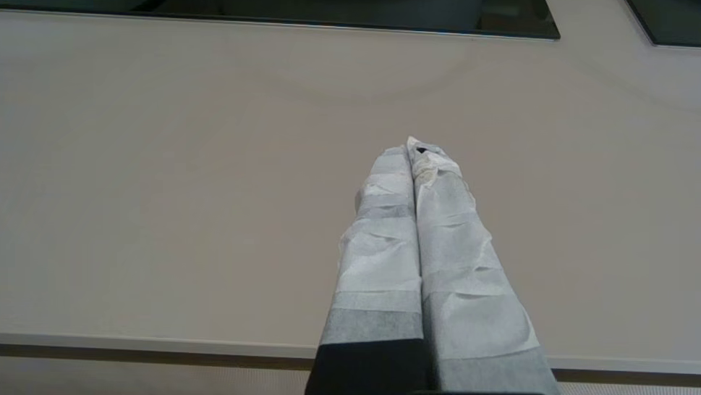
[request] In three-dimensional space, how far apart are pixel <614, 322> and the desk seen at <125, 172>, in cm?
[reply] 28.3 centimetres
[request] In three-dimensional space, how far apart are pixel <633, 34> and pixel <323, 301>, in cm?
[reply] 34.3 centimetres
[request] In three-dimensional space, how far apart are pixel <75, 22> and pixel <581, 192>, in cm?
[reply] 39.7 centimetres
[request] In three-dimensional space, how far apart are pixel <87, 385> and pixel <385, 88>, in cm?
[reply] 24.6 centimetres
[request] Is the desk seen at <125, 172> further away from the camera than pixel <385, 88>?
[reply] no
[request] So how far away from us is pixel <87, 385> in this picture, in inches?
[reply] 8.9 inches
